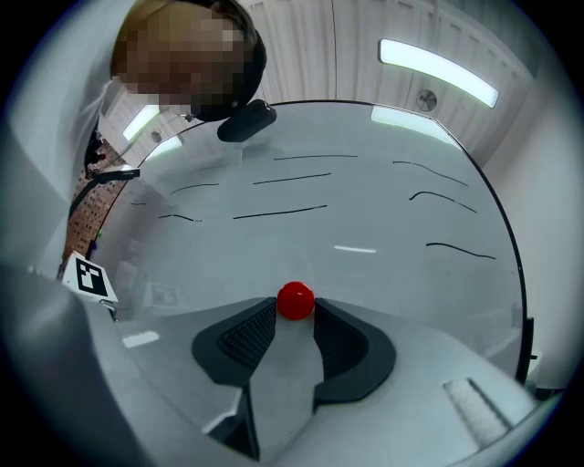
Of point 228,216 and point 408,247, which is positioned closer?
point 408,247

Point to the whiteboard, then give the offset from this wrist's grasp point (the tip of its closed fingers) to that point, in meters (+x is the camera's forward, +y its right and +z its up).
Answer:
(383, 210), offset (0.074, 0.139, 0.085)

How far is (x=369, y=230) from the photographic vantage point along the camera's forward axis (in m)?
0.168

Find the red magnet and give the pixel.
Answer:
(296,299)

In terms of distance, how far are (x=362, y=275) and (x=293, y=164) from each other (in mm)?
228

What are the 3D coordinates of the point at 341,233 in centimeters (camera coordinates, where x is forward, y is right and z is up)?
(17.3, 6.2, -0.3)

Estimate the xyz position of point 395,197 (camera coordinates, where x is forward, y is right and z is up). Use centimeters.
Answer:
(18.9, 16.4, 5.5)

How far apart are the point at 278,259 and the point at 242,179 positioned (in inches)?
7.44

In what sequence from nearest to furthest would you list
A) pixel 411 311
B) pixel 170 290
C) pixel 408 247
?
1. pixel 411 311
2. pixel 408 247
3. pixel 170 290

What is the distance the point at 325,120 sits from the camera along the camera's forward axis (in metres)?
0.363

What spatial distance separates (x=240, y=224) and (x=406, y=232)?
243 mm

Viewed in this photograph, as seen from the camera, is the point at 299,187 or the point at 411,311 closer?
the point at 411,311

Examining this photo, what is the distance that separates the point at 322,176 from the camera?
0.228 metres

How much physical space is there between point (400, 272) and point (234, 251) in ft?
0.720

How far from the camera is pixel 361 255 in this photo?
0.510ft

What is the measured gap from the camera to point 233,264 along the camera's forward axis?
0.178 m

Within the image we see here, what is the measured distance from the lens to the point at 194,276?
17.8cm

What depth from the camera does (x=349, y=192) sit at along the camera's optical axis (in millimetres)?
202

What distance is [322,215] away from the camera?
190mm
